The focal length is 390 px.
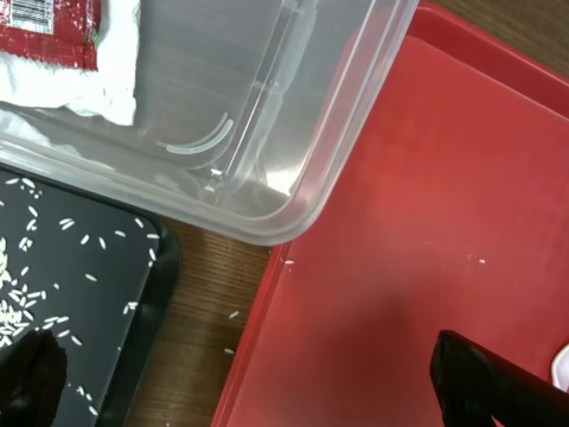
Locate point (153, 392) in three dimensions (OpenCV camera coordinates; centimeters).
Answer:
(-7.9, 10.8, 22.6)

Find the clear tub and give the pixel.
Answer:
(319, 131)

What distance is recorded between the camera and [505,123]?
0.28 m

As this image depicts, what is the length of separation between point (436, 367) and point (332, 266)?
0.15 meters

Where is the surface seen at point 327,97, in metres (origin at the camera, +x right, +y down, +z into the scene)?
(0.025, -0.067, 0.227)

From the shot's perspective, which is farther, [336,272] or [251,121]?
[336,272]

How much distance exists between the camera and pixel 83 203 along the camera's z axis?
0.642 feet

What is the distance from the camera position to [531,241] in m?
0.30

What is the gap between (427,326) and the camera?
0.28 metres

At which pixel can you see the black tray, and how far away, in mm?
(106, 310), 208 mm

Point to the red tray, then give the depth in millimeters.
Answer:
(426, 237), 269 millimeters

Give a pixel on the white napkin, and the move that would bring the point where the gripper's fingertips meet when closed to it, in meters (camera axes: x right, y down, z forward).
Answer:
(46, 77), offset (-0.102, -0.098, 0.076)

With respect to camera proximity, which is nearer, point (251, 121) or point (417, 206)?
point (251, 121)

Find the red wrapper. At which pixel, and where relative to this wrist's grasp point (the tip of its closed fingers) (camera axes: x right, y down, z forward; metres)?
(29,24), offset (-0.104, -0.119, 0.066)

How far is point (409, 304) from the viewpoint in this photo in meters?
0.27

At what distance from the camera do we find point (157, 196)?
122 millimetres

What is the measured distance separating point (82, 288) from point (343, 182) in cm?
16.4

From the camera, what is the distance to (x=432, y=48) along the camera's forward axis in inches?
9.78

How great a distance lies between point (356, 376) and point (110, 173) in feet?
0.68

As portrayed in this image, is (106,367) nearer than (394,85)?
Yes

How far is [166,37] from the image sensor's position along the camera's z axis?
0.20m

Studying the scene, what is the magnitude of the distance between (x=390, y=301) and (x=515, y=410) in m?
0.20
